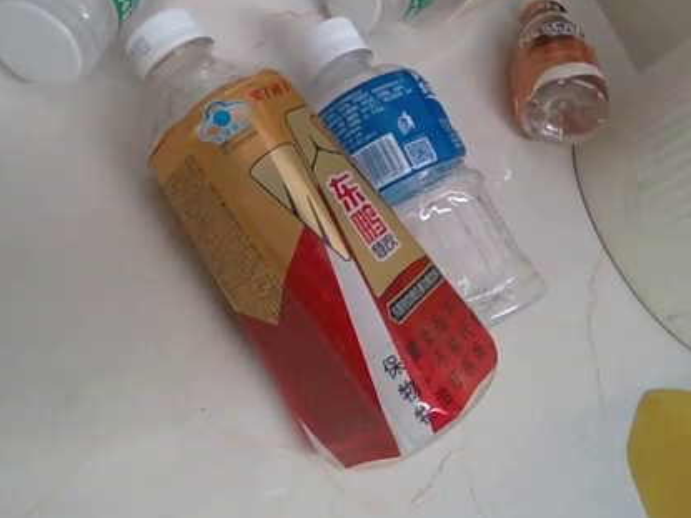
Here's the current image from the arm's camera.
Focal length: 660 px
Is the gap between the gripper fingertips and the red bottle at x=317, y=282 larger than 200mm, measured in a straight line?
(A) Yes
(B) No
(B)
Which lateral direction should the small orange bottle at x=555, y=82 be displaced in so that it is horizontally centred in the frame, the camera remaining stationary?
(A) right
(B) left
(B)
Would a robot that picked up the small orange bottle at x=555, y=82 and carried it to the red bottle at x=317, y=282 need to move it farther from the camera or closer to the camera?
(A) closer
(B) farther
(A)
Which way, up or down in the image, would the small orange bottle at x=555, y=82 have to slide to end up at the red bottle at x=317, y=282?
(A) down
(B) up
(A)
